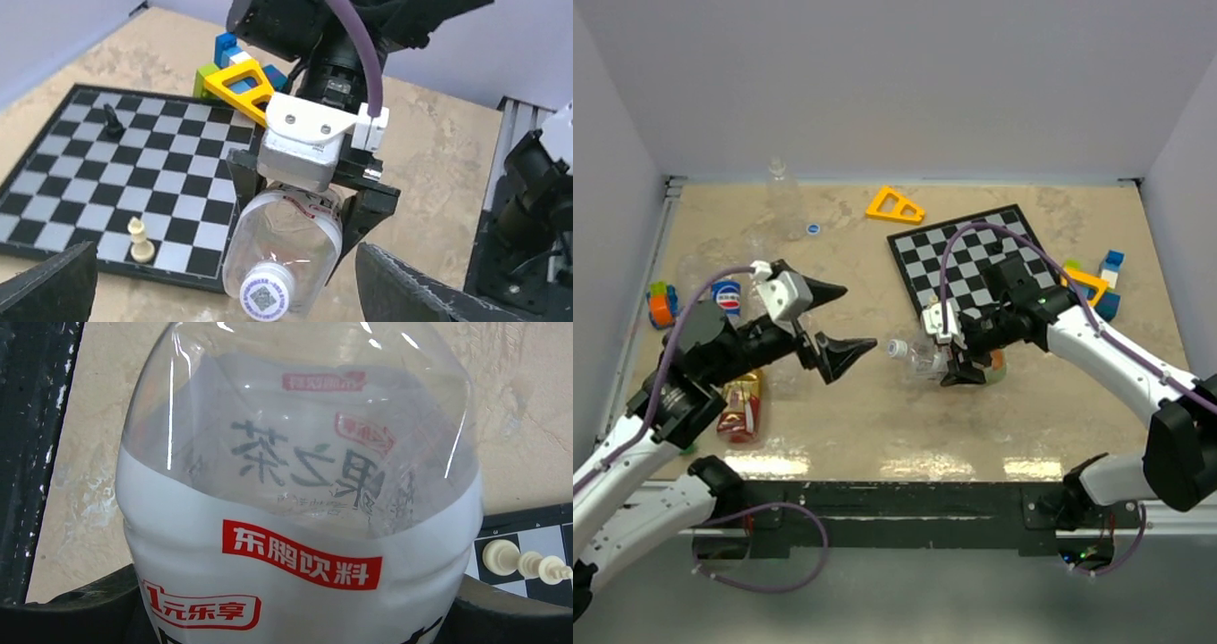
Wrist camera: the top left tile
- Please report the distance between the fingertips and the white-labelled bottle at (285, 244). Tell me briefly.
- About 150mm.
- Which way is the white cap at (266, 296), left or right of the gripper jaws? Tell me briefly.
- Right, I think.
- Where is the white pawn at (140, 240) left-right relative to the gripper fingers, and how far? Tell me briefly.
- Close to 106mm left.
